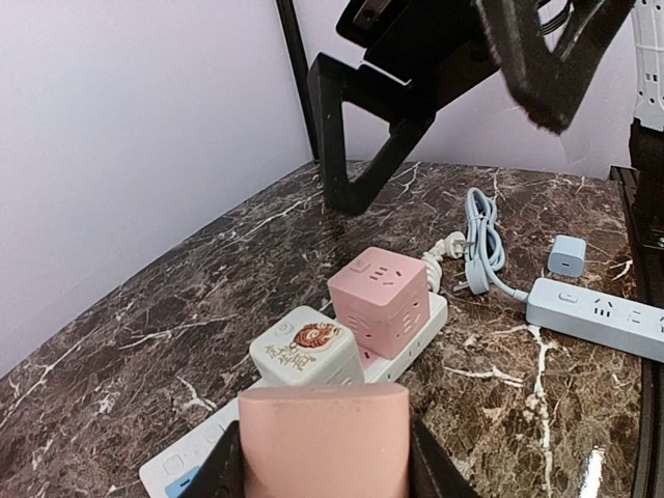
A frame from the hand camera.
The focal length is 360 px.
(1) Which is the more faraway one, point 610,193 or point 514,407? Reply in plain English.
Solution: Between point 514,407 and point 610,193, the one that lies farther from the camera is point 610,193.
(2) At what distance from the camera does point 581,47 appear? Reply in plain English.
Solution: The range from the camera to point 581,47 is 55 millimeters.
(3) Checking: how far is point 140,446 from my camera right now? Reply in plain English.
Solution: In camera coordinates, point 140,446 has a depth of 267 millimeters.
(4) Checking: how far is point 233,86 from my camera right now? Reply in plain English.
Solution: The camera is separated from point 233,86 by 706 millimeters.
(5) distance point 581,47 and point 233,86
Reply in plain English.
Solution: Measured in 3D, the distance from point 581,47 to point 233,86 is 765 millimeters.
